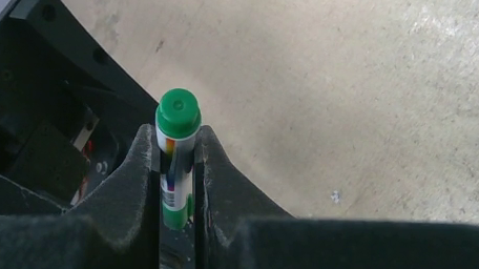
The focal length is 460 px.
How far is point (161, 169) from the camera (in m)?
0.122
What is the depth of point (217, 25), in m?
0.357
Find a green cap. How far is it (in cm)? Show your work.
Location: (176, 110)
Opposite edges: (178, 88), (178, 138)
Size in pixels = 138 - 88 = 50 px
True size ≈ 1.3 cm
Depth = focal length * true size / size in pixels = 460 * 1.3 / 50 = 12.0 cm
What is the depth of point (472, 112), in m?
0.193
